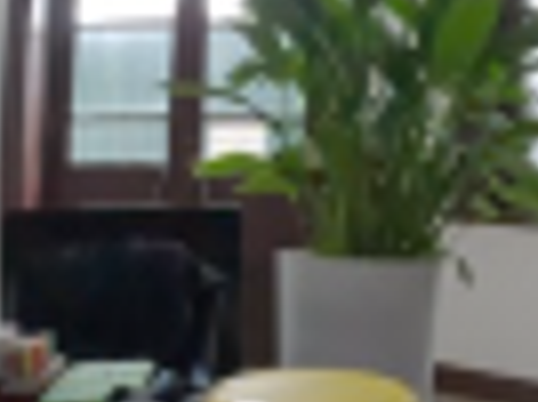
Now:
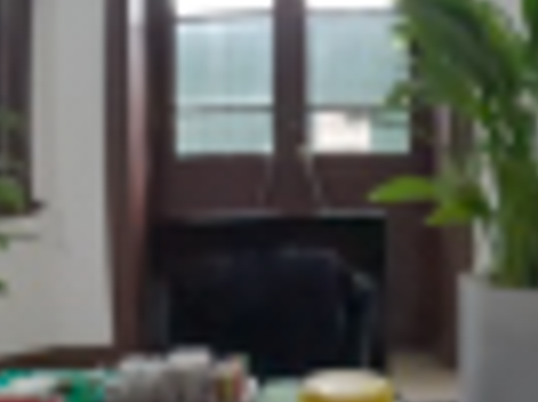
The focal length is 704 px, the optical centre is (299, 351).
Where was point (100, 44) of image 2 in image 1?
[0, 48]
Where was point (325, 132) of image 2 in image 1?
[218, 144]
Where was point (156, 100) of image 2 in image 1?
[53, 107]
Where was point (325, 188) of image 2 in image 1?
[217, 201]
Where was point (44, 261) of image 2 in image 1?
out of view
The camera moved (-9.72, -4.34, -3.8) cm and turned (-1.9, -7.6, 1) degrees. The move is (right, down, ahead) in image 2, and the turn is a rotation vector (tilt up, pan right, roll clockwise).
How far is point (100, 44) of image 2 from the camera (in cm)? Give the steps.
In image 1: (0, 48)
Lens distortion: too large to triangulate
Estimated depth ≈ 315.9 cm
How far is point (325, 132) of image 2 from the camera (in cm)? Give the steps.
In image 1: (218, 144)
Lens distortion: too large to triangulate
Estimated depth ≈ 354.7 cm
